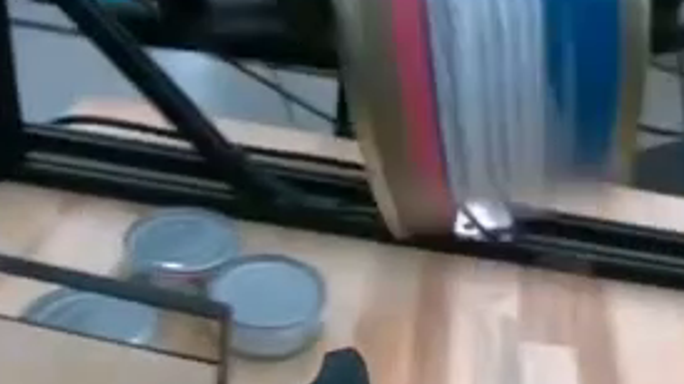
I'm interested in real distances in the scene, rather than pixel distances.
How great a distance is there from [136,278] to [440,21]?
551 mm

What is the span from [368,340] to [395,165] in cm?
50.9

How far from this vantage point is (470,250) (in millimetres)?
726

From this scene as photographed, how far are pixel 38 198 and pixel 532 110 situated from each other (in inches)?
26.85

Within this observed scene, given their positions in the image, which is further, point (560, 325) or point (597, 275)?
point (597, 275)

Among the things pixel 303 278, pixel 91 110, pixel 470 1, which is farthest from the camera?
pixel 91 110

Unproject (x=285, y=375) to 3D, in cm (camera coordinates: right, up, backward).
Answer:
(-3.8, -12.9, -57.6)

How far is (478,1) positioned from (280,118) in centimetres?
81.8

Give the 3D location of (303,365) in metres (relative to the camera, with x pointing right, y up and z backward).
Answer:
(-0.026, -0.125, -0.587)

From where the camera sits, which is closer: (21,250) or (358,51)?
(358,51)

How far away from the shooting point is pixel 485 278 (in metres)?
0.696

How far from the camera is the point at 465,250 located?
2.383 feet

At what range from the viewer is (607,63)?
11.1 centimetres

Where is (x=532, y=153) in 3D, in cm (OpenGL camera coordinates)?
(2.8, 0.6, -11.8)

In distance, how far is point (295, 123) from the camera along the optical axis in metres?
0.913

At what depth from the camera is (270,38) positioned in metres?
0.241

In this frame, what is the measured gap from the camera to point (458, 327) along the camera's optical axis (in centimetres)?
63.7

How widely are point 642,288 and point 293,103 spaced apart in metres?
0.441

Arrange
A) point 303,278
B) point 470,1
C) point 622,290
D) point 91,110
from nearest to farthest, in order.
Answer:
point 470,1, point 303,278, point 622,290, point 91,110

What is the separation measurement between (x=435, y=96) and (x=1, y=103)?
671 mm

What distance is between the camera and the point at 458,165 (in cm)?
11.8

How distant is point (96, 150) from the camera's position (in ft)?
2.542

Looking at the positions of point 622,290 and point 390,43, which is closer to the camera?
point 390,43
